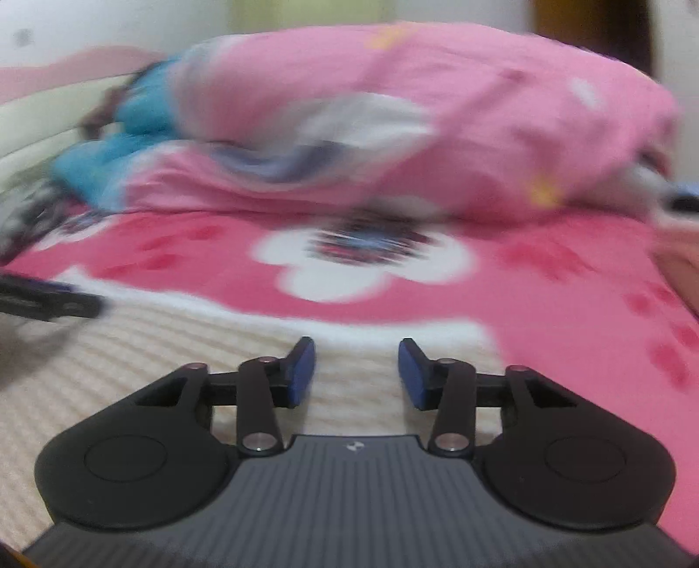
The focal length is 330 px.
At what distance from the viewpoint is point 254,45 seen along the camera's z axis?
0.38 meters

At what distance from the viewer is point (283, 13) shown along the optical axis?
1.62m

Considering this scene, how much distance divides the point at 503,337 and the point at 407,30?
0.43 meters

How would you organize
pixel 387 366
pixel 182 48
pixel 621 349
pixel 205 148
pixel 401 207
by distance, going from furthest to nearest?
1. pixel 182 48
2. pixel 205 148
3. pixel 401 207
4. pixel 621 349
5. pixel 387 366

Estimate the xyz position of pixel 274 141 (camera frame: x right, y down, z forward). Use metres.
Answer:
(-0.104, -0.169, 0.392)

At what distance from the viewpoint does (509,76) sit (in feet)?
1.18

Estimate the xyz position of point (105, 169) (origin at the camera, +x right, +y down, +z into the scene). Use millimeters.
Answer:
(-660, -270, 647)

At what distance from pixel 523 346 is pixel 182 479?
244mm

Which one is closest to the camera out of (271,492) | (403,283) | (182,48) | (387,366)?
(271,492)

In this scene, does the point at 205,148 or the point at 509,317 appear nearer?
the point at 509,317

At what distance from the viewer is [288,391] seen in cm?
8.8

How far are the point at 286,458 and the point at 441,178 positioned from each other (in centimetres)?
34.6

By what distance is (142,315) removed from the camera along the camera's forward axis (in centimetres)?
19.2

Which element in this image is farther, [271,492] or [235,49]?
[235,49]

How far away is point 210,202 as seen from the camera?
18.64 inches

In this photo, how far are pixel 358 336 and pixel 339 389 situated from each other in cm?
3.7

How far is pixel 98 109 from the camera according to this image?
2.932 ft

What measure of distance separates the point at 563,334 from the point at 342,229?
294 millimetres

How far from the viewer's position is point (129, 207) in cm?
53.5

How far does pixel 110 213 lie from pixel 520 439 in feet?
2.54

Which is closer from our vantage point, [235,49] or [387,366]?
[387,366]

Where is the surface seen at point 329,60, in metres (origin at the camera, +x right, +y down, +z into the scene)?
(-0.033, -0.268, 0.353)

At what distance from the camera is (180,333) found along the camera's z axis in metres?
0.18
